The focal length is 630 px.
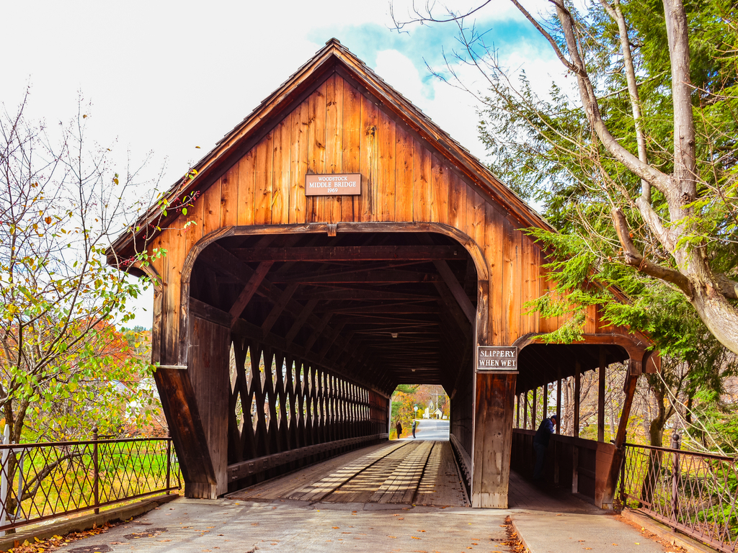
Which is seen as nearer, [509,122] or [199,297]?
[199,297]

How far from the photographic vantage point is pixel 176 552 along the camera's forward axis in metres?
5.12

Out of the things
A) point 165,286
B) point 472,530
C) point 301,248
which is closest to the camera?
point 472,530

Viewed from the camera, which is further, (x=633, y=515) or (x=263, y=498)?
(x=263, y=498)

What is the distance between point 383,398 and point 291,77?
93.4 feet

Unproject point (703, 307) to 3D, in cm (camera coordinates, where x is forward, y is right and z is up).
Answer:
(464, 247, -23)

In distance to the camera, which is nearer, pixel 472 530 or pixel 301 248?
pixel 472 530

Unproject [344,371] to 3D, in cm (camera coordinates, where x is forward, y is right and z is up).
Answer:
(1919, -74, -292)

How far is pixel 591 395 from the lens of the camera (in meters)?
29.4

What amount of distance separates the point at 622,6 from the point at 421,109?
9.46 ft

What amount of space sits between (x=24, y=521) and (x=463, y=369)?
37.2 feet

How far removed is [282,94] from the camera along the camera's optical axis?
7441 millimetres

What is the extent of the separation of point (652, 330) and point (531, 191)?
22.0 ft

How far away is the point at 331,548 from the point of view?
537cm

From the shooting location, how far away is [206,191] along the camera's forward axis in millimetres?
7605

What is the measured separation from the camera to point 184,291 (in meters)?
7.41

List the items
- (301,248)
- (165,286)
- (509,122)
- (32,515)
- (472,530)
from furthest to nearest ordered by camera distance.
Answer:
(509,122) > (32,515) > (301,248) > (165,286) > (472,530)

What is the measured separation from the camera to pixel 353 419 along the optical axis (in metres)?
22.2

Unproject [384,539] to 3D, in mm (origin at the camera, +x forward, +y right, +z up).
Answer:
(5816, 143, -2438)

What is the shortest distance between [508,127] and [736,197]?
9.65 meters

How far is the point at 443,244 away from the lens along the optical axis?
9945 millimetres

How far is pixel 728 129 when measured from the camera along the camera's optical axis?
580cm

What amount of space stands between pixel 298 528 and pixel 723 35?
622cm
